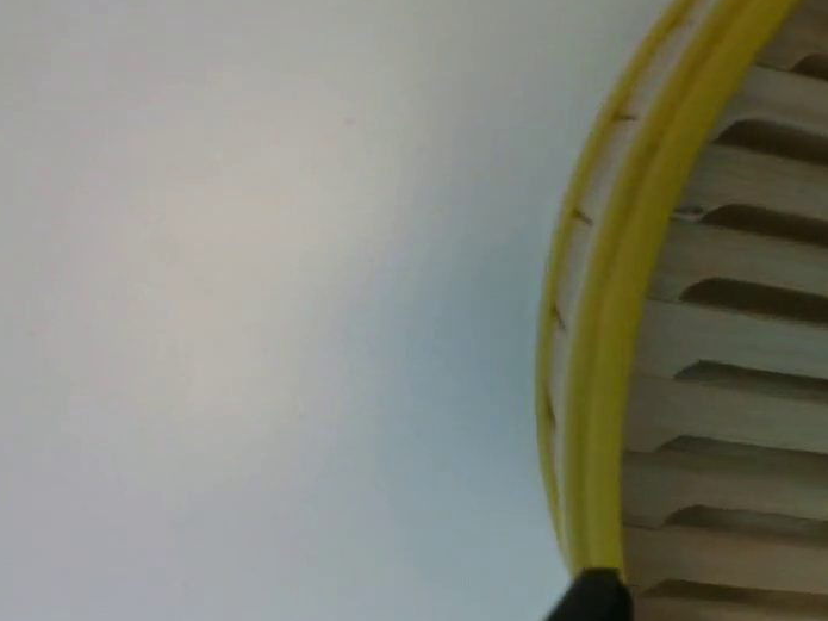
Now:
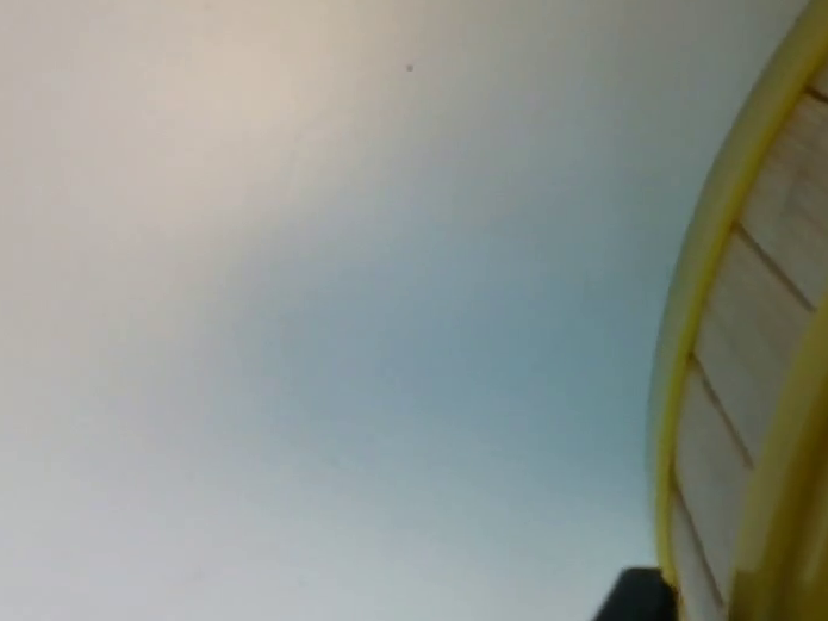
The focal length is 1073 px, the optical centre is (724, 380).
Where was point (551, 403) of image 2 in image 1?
[456, 360]
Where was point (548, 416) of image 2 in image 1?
[455, 371]
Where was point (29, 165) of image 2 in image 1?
[82, 195]
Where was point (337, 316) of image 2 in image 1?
[297, 297]
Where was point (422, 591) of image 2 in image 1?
[366, 516]
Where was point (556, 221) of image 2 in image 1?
[451, 222]
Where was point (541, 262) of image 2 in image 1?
[442, 253]
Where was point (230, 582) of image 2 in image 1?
[220, 509]
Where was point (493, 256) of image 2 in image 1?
[407, 250]
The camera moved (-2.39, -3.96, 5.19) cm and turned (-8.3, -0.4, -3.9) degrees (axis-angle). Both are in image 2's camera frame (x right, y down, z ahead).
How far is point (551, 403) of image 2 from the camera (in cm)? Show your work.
Match in image 1: (456, 360)
Lens distortion: small
With the camera's turn undone = (456, 360) rotated by (8.3, 0.4, 3.9) degrees = (467, 185)
Parallax in y = 185 − 403 = -218 px
Pixels from centre = 185 − 380 = -195 px
Depth = (focal length × move down − pixels from centre × move ahead) / parallax = (1073 × (-3.96) − (-195) × 5.19) / (-218) = (-4249.08 − (-1012.05)) / (-218) = -3237.03 / (-218) = 14.8 cm
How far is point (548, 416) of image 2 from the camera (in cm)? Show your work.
Match in image 1: (455, 371)
Lens distortion: small
With the camera's turn undone = (455, 371) rotated by (8.3, 0.4, 3.9) degrees = (466, 196)
Parallax in y = 196 − 416 = -220 px
Pixels from centre = 196 − 380 = -184 px
Depth = (focal length × move down − pixels from centre × move ahead) / parallax = (1073 × (-3.96) − (-184) × 5.19) / (-220) = (-4249.08 − (-954.96)) / (-220) = -3294.12 / (-220) = 15.0 cm
